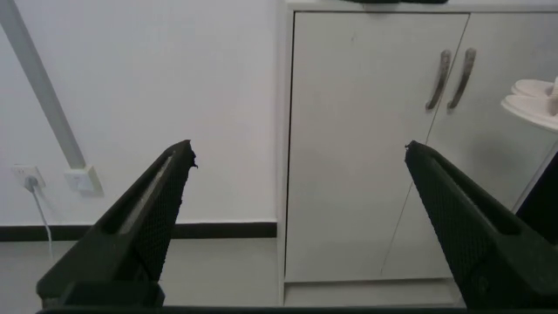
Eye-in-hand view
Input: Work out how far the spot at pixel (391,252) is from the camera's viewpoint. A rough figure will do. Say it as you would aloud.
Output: Seventy-two centimetres
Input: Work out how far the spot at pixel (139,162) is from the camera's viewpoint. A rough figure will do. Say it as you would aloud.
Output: Eighty-four centimetres
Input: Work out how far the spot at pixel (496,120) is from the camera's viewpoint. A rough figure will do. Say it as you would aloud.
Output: Fifty-one centimetres
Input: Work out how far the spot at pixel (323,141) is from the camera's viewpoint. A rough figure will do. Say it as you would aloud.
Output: Fifty-one centimetres
